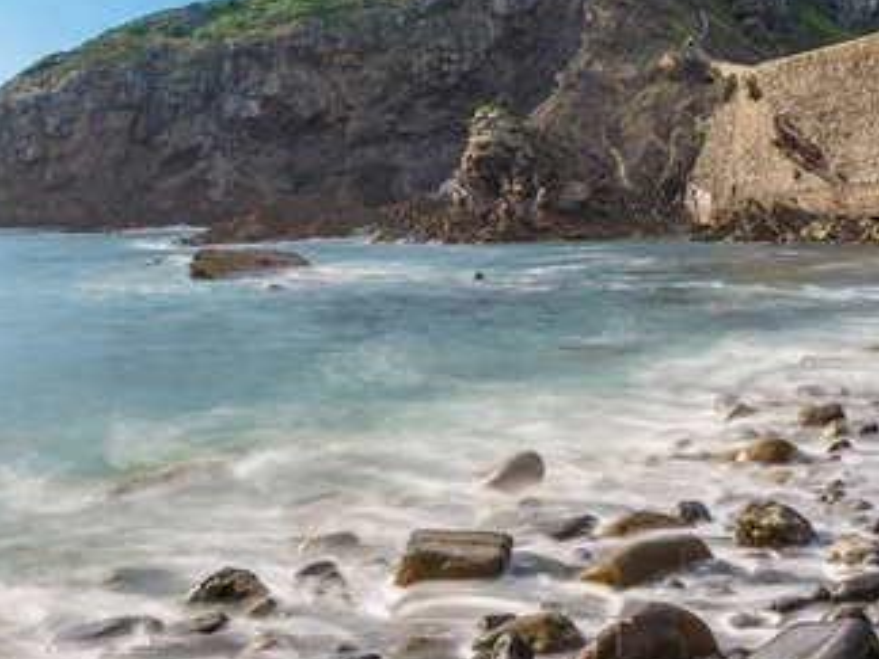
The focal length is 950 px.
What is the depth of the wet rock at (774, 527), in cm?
444.5
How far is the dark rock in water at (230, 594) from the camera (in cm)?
420.9
